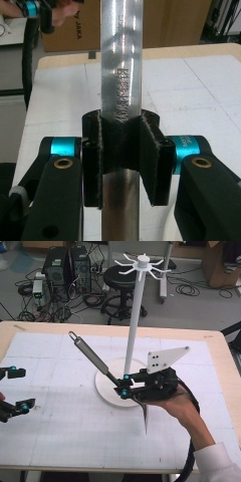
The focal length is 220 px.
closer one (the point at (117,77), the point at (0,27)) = The point at (117,77)
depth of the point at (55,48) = 2.13 m
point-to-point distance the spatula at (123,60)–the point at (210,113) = 0.37 m
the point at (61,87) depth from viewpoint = 0.48 m
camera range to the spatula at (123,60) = 0.10 m
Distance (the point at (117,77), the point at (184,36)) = 2.28 m
